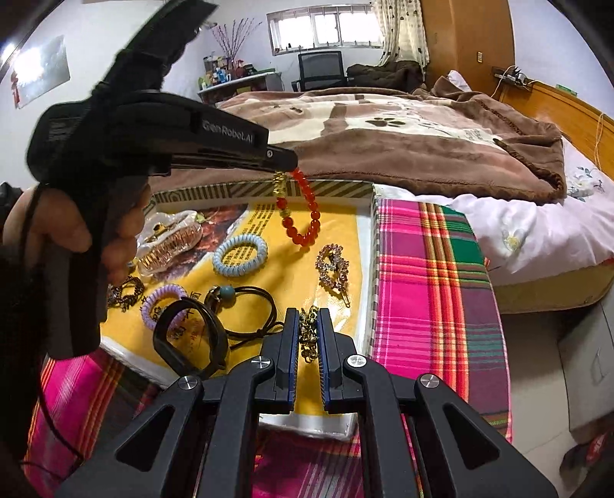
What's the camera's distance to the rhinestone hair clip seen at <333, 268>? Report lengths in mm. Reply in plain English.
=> Relative to the camera, the rhinestone hair clip seen at <333, 268> sits at a depth of 194 mm.
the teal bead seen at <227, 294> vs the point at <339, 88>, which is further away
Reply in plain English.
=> Comparing the teal bead seen at <227, 294> with the point at <339, 88>, the object at greater depth is the point at <339, 88>.
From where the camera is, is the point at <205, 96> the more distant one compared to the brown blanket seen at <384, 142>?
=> yes
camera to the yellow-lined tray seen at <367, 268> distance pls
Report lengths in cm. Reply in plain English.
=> The yellow-lined tray seen at <367, 268> lies at roughly 19.7 cm from the camera.
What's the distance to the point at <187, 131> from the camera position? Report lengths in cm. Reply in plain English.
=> Looking through the camera, the point at <187, 131> is about 7.3 cm away.
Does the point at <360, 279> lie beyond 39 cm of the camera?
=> no
